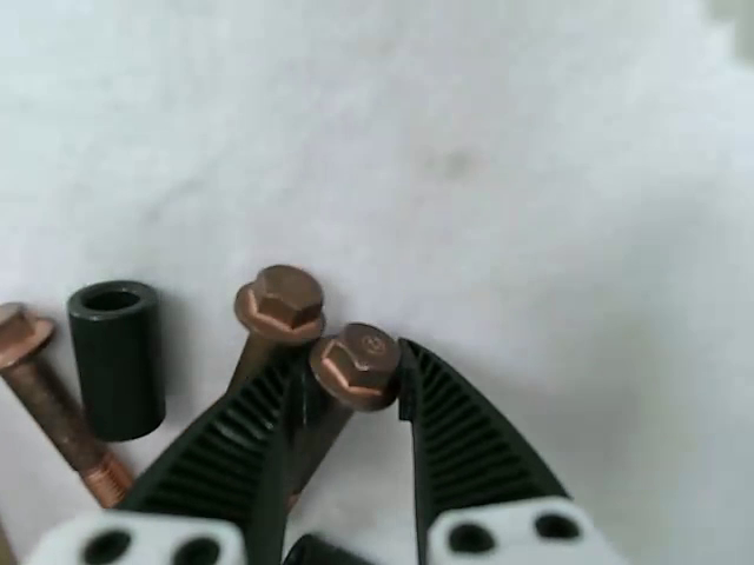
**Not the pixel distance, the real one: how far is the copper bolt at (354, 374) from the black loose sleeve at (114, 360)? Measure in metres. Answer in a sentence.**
The segment joining the copper bolt at (354, 374) and the black loose sleeve at (114, 360) has a length of 0.059 metres.

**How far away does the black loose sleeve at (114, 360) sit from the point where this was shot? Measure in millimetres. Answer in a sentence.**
The black loose sleeve at (114, 360) has a depth from the camera of 128 millimetres.

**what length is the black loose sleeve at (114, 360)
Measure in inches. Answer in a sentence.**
In the real world, the longest dimension of the black loose sleeve at (114, 360) is about 1.6 inches.

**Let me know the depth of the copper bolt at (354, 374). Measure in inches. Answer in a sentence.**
The distance from the camera to the copper bolt at (354, 374) is 4.6 inches.

